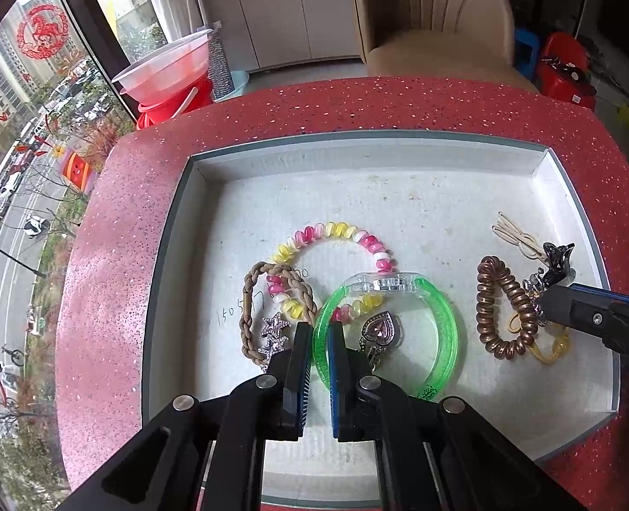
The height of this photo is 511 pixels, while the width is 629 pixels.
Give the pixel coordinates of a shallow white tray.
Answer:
(550, 168)

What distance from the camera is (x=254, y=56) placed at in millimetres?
1140

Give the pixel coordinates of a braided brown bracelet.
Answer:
(250, 307)

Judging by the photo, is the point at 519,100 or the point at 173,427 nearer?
the point at 173,427

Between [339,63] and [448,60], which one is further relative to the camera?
[339,63]

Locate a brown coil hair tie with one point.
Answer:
[493,307]

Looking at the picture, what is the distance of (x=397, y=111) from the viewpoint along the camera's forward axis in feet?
0.73

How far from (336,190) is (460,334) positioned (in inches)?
4.92

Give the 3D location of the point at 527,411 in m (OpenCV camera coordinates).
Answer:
(0.131, 0.096, 0.105)

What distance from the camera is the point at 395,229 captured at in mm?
166

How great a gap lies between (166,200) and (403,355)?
0.23 metres

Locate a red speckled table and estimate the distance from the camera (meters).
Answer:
(363, 103), 0.233 meters

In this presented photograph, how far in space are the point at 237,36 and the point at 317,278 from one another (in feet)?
4.87

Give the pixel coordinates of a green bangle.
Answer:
(445, 312)

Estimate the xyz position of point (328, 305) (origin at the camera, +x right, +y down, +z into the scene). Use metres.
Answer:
(0.007, 0.026, 0.135)

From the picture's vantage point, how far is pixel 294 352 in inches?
3.89

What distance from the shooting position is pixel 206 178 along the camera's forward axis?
0.639 ft

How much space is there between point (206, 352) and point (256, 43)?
1.51 m

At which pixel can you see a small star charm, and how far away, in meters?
(276,329), 0.142 meters

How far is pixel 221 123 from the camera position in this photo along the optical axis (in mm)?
250

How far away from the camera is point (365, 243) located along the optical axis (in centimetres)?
15.9

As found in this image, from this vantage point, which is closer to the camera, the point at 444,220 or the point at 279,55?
the point at 444,220

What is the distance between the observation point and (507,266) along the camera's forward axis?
0.14 meters
